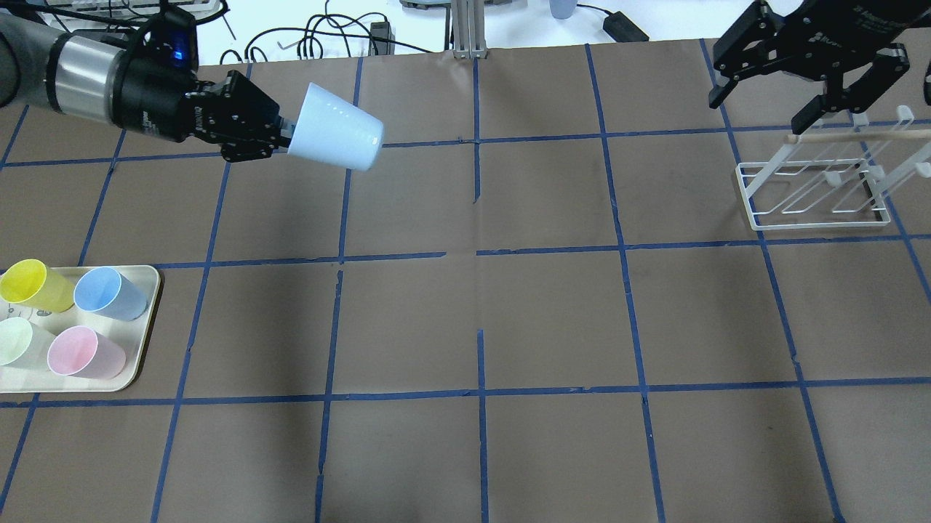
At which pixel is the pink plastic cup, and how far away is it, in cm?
(73, 350), 80.5 cm
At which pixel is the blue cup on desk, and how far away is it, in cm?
(559, 9), 118.7 cm
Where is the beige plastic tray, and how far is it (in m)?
(76, 333), 0.796 m
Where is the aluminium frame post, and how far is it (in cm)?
(468, 35), 100.8 cm
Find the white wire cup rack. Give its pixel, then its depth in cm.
(814, 190), 88.1 cm
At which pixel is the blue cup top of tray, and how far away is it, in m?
(100, 289), 0.846 m
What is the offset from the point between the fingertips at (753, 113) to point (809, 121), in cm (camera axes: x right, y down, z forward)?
4.4, 1.4, -2.0
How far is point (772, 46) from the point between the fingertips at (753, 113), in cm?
7.3
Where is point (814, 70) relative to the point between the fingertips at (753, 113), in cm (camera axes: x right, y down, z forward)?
1.6, -1.8, -7.0
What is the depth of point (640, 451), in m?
0.74
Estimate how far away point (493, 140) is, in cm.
98.1
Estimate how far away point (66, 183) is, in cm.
99.5
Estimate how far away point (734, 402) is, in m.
0.76
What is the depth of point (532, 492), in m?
0.72
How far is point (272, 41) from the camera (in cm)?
123.2
